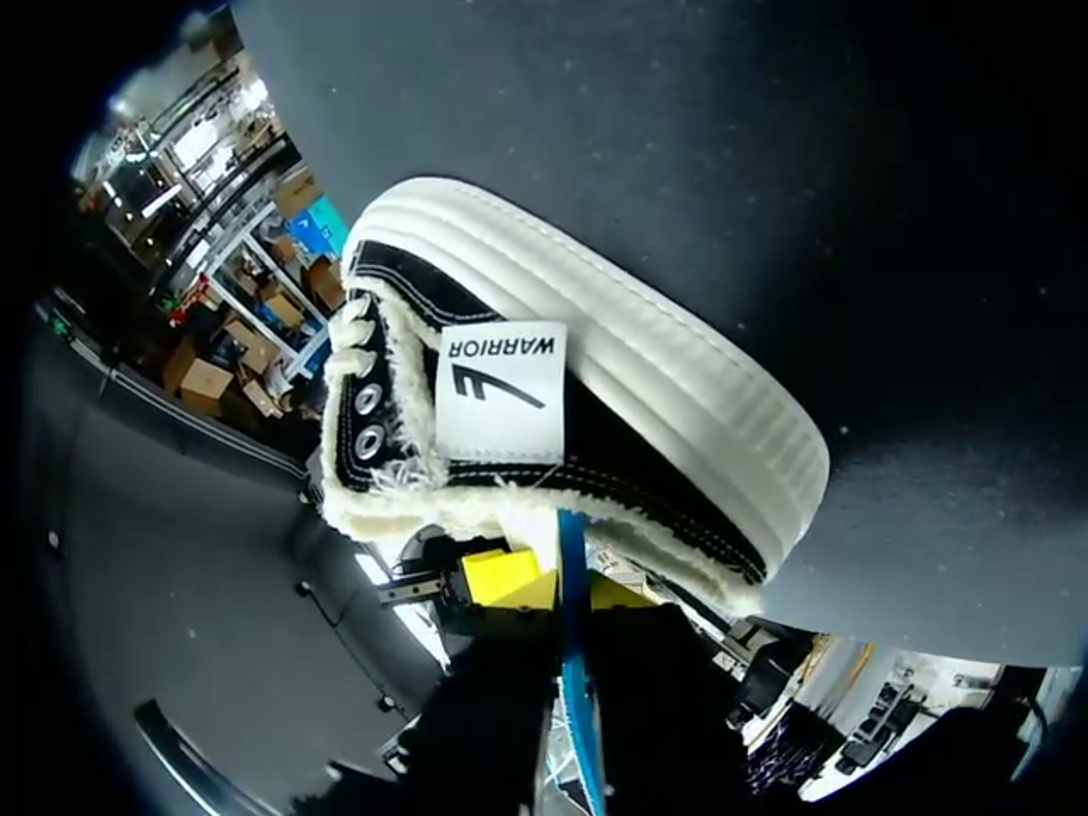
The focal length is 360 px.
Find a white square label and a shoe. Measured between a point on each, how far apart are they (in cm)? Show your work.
White square label: at (500, 369), depth ≈ 9.0 cm
Shoe: at (692, 466), depth ≈ 8.2 cm
Gap across the image ≈ 5.3 cm
Depth gap = 9.0 - 8.2 = 0.8 cm
Straight-line distance = √(gap across the image² + depth gap²) = √(5.3² + 0.8²) = 5.4 cm
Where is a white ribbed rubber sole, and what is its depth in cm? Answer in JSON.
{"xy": [701, 400], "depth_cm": 8.2}
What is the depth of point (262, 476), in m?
2.578
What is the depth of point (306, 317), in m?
2.081
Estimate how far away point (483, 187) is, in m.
0.105
